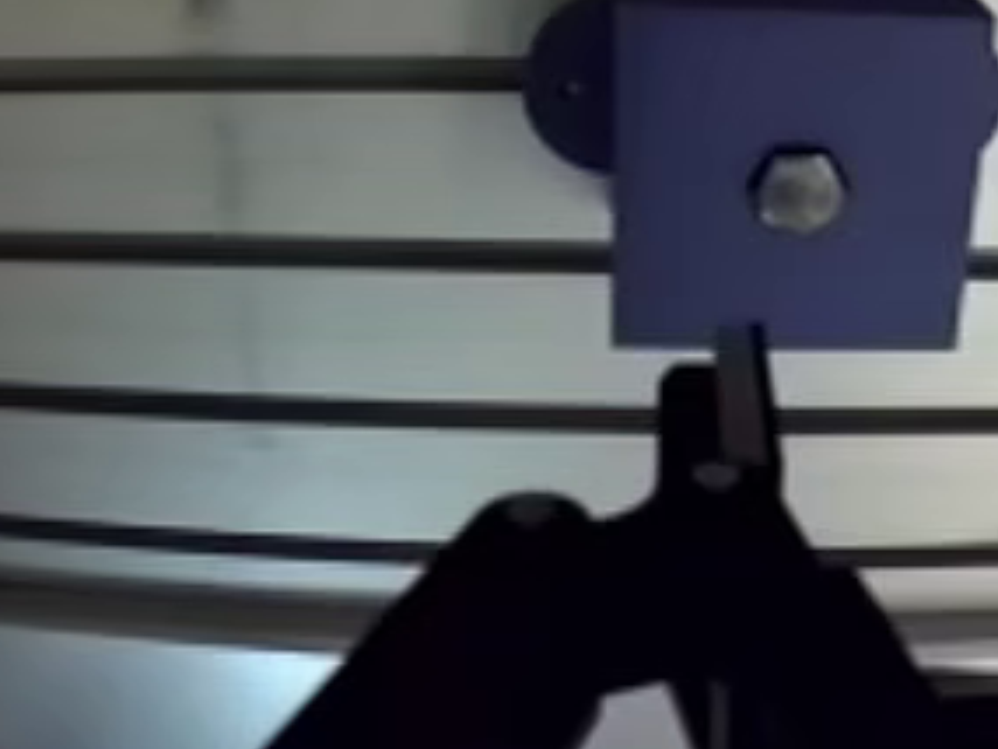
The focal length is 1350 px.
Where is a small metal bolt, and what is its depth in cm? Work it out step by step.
Pixel: (796, 187)
Endpoints: (754, 190), (845, 190)
Span in the image = 845 - 754 = 91 px
Physical span ~ 1.8 cm
Distance = focal length * physical span / span in the image = 1350 * 1.8 / 91 = 26.7 cm
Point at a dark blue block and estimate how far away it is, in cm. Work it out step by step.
Pixel: (796, 43)
Endpoints: (614, 141), (985, 141)
Span in the image = 985 - 614 = 371 px
Physical span ~ 7.5 cm
Distance = focal length * physical span / span in the image = 1350 * 7.5 / 371 = 27.3 cm
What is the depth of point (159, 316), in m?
0.36
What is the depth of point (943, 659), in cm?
40.7
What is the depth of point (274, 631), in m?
0.40
